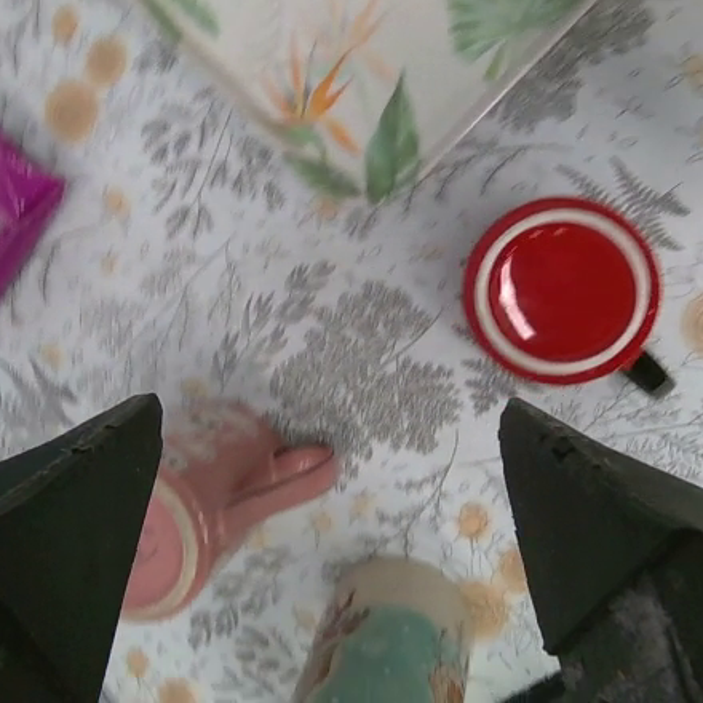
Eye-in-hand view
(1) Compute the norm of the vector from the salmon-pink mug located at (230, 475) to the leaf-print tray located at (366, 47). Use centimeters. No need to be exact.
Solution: 25 cm
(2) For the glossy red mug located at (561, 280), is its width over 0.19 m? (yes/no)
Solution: no
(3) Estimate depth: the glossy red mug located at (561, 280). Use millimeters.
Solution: 263 mm
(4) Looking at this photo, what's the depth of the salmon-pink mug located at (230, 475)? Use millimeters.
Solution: 320 mm
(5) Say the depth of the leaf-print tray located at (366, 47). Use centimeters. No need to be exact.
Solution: 35 cm
